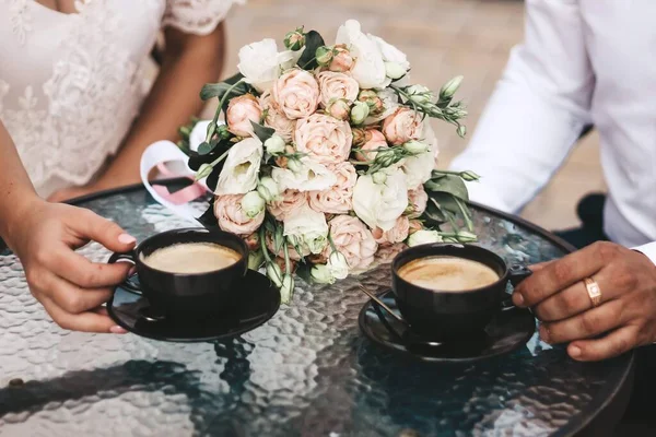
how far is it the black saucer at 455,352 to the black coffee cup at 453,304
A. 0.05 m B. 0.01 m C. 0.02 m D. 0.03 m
A
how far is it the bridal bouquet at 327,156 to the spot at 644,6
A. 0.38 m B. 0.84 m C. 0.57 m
C
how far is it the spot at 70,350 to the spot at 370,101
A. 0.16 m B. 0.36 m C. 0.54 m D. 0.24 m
B
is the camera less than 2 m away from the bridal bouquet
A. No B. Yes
B
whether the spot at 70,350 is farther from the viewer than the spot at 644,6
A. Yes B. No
B
